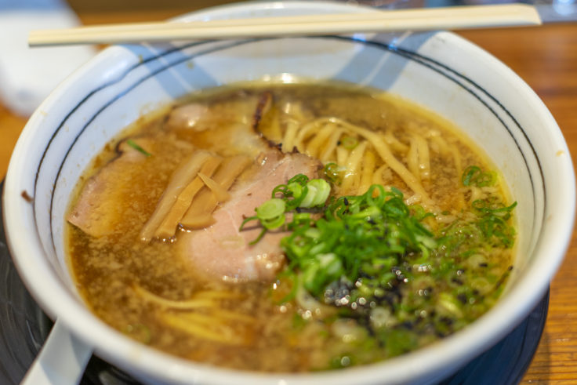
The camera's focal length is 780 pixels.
Sanity check: how long is the pair of chopsticks really (m)? Tell me briefly.
=> Maybe 0.211 m.
How far is the chashu pork slice at column 234, row 242 from me, looking through this camera (m)? Tell me briefly.
=> Close to 0.285 m.
What's the distance between the bamboo shoot strip at column 173, row 191 and the chashu pork slice at column 234, row 242 (m)? Tell me briefly.
=> That's roughly 0.036 m.
